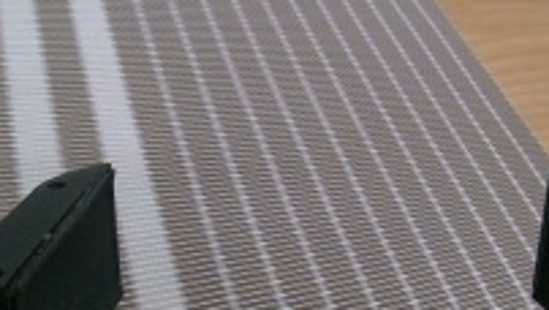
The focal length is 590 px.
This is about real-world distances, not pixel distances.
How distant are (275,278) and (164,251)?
0.03 m

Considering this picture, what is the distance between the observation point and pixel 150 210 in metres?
0.16

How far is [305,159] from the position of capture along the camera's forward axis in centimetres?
18.7

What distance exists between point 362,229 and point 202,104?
0.209 ft

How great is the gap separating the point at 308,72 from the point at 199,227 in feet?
0.26

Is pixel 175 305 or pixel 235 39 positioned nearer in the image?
pixel 175 305

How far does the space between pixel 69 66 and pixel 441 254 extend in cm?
12.8

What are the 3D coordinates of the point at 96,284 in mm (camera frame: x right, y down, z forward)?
(-27, 19, 88)

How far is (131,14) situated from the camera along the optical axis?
0.21 meters

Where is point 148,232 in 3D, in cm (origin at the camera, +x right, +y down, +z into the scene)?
(-3.3, 2.0, 15.4)

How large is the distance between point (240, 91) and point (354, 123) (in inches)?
1.61

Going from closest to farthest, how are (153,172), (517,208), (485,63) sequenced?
(153,172) → (517,208) → (485,63)

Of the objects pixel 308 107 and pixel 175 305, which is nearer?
pixel 175 305

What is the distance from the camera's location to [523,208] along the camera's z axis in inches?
7.95

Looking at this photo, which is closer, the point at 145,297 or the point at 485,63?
the point at 145,297

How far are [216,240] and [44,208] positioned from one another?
0.08m

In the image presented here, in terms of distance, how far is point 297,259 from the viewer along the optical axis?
16.2 centimetres

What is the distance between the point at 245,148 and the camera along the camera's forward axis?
183mm

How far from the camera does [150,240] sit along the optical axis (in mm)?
153

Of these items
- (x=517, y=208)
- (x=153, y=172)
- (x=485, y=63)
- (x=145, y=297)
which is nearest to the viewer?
(x=145, y=297)

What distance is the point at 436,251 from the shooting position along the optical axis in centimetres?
17.8

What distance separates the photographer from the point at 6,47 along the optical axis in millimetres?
181

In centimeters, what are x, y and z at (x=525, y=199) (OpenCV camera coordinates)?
(8.8, 1.6, 20.5)
